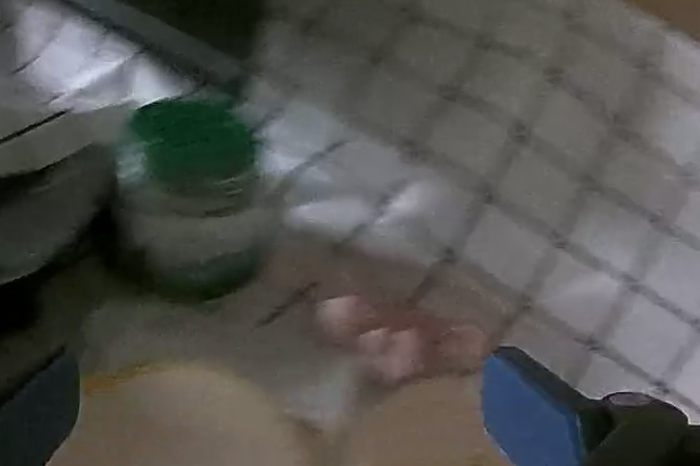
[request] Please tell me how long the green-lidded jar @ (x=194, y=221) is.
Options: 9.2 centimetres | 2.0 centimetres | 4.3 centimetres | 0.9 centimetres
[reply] 9.2 centimetres
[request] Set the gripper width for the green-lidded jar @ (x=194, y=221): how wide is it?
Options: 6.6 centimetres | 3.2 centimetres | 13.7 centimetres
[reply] 6.6 centimetres
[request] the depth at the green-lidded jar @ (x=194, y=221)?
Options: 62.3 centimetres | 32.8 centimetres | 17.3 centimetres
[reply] 32.8 centimetres
